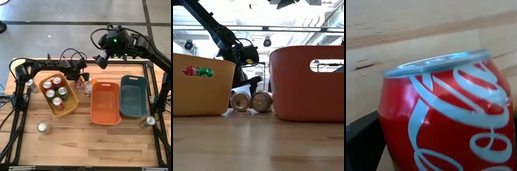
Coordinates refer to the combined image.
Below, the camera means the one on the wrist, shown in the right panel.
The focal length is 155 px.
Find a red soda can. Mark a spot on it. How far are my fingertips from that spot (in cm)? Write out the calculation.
Where the fingertips would meet: at (445, 113), depth ≈ 11.0 cm
Red soda can: at (444, 118), depth ≈ 6.2 cm
Ahead = object depth - fingertip depth = 6.2 - 11.0 = -4.8 cm
Right of the fingertips ≈ -0.5 cm
Down from the fingertips ≈ -0.6 cm
Total distance = √(ahead² + right² + down²) = √((-4.8)² + (-0.5)² + (-0.6)²) = 4.9 cm
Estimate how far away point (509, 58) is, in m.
0.114
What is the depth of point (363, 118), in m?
0.083
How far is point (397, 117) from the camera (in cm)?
6.8
